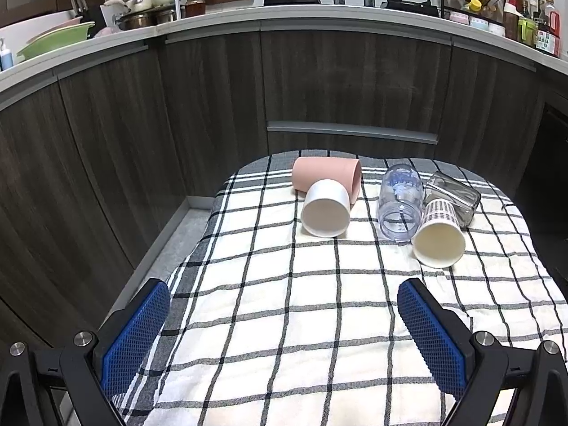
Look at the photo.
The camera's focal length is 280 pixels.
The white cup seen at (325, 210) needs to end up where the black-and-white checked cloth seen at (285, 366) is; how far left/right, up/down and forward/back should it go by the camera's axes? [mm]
left: 55, then down: 154, then back: 128
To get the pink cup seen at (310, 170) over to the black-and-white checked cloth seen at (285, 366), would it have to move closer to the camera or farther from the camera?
closer
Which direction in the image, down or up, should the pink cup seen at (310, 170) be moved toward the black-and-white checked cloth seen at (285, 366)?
down
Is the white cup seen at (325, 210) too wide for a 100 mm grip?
no
